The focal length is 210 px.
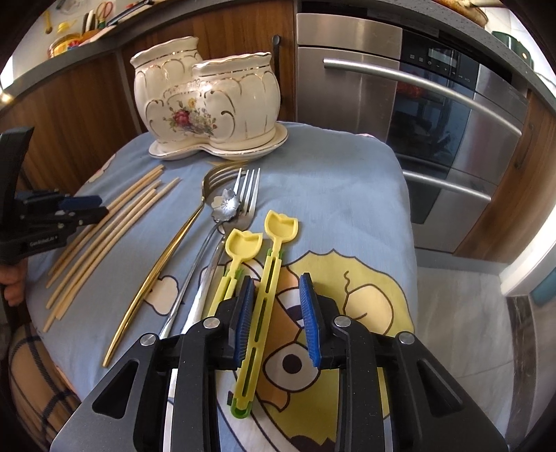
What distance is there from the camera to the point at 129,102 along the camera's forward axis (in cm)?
42.4

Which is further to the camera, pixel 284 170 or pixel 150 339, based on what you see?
pixel 284 170

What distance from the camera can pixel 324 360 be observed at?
0.065m

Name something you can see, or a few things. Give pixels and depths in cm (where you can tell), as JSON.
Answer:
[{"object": "white floral ceramic double holder", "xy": [208, 104], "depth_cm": 16.6}, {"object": "silver fork", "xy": [248, 194], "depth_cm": 18.3}, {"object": "blue cartoon cloth", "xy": [347, 208], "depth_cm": 17.3}, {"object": "gold fork", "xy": [166, 250], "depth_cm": 14.5}, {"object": "tiled floor", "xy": [462, 313]}, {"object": "steel oven", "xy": [434, 121], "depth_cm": 32.6}]

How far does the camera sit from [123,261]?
142 millimetres

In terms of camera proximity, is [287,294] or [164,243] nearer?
[287,294]

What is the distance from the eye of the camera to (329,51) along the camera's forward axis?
29.2 cm

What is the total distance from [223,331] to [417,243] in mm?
707

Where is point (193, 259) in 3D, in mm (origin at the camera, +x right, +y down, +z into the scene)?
(-61, 21, 145)

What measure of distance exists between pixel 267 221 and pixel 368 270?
0.081 metres

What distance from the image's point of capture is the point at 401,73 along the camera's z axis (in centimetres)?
25.5

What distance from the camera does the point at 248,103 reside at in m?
0.168

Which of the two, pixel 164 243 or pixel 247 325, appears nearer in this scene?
pixel 247 325

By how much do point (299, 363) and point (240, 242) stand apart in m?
0.089

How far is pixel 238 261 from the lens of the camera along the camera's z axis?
0.137 m

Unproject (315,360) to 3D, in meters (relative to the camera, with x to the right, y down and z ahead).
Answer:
(0.014, 0.047, 0.067)

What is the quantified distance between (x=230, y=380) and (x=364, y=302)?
8.9 cm

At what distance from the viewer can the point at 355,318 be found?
0.111 m
